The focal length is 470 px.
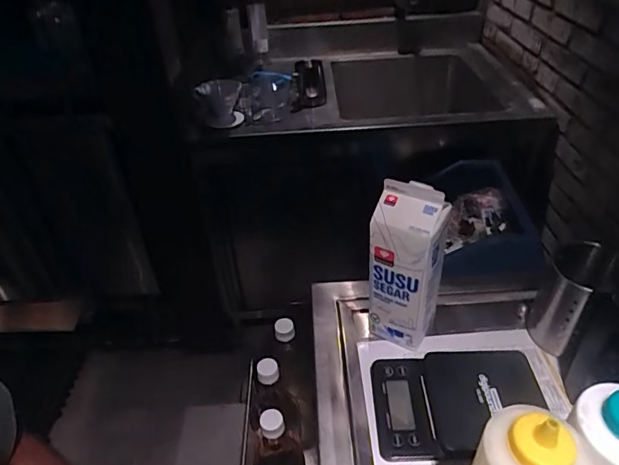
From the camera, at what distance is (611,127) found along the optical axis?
3.384 ft

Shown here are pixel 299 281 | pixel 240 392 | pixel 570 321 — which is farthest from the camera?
pixel 299 281

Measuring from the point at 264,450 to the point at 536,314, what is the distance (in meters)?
0.464

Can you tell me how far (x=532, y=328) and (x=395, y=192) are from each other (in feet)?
0.969

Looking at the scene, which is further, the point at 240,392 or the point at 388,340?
the point at 240,392

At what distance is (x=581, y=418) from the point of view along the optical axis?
1.064 feet

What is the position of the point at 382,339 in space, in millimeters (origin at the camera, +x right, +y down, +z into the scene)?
(101, 149, 644)

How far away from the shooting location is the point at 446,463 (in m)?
0.501

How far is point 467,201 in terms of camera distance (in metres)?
1.191

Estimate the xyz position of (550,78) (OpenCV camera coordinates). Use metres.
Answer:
(0.676, -0.431, 1.298)

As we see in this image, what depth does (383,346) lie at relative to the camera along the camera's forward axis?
0.639m

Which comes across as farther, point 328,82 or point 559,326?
point 328,82

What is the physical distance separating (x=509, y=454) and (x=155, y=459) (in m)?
1.375

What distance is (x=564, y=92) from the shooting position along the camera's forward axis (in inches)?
48.10

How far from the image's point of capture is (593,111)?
1119mm

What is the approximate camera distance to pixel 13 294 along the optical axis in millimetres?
1881

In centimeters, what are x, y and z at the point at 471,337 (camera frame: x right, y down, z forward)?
(22.4, 14.4, 64.1)

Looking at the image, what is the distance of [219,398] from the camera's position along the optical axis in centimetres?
158.6

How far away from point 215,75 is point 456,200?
34.04 inches

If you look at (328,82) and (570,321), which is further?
(328,82)

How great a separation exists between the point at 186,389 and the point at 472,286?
122.7cm

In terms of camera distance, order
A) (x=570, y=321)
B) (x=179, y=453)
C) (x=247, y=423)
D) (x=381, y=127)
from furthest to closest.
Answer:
(x=179, y=453) > (x=381, y=127) > (x=247, y=423) > (x=570, y=321)

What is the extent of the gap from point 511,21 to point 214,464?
170.4 cm
